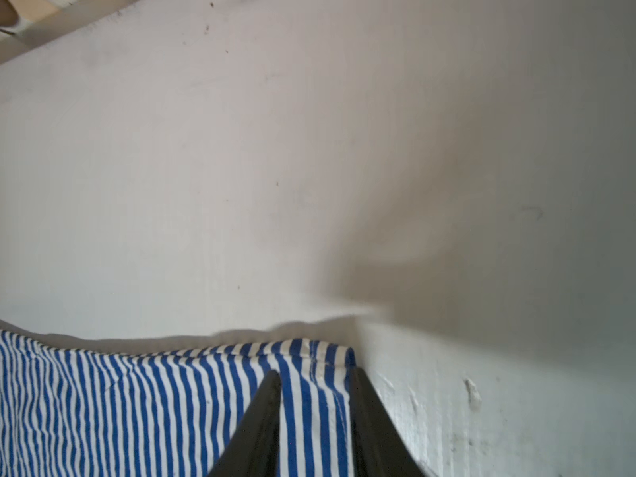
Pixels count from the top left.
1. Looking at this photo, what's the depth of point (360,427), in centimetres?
7.3cm.
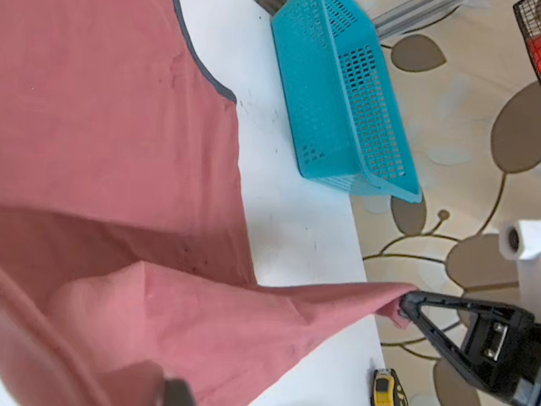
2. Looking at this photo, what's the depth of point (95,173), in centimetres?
36.2cm.
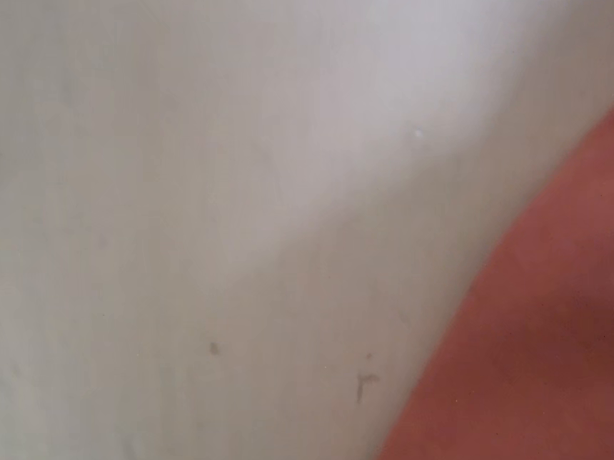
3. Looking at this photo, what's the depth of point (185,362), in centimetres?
8.6cm.
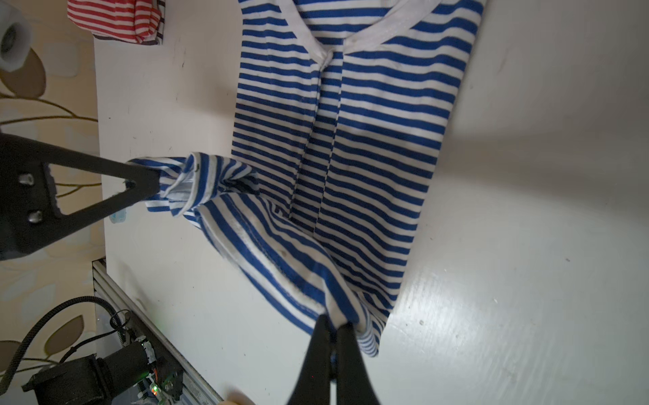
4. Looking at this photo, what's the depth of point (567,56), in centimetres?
12.1cm.
